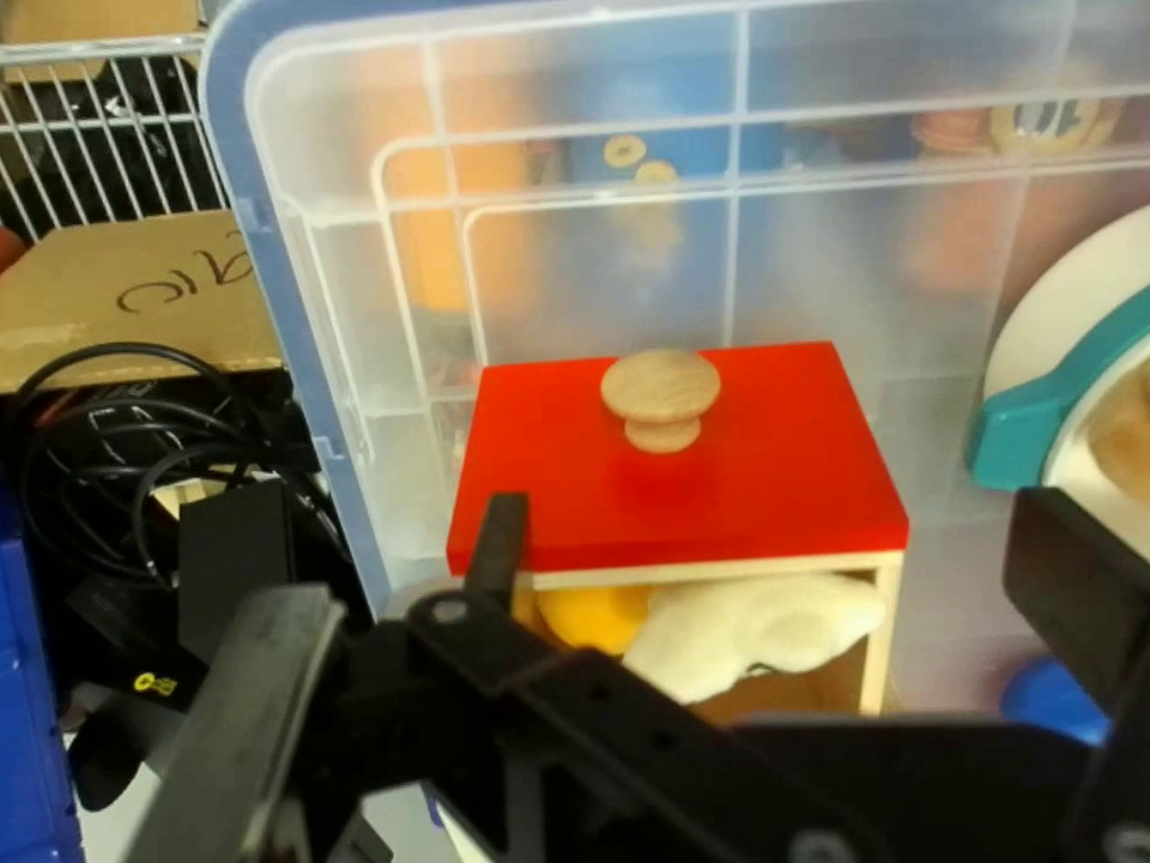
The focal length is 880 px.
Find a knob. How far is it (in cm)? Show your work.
Position in the image: (661, 385)
Edges: (603, 401), (715, 401)
Size in the image = 715 − 603 = 112 px
Real size ≈ 3.0 cm
Distance from the camera = focal length × real size ÷ size in the image = 880 × 3.0 ÷ 112 = 23.6 cm
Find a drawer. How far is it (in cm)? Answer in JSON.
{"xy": [738, 493], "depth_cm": 22.8}
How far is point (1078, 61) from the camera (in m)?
0.24
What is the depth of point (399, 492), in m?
0.34
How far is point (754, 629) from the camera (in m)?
0.22
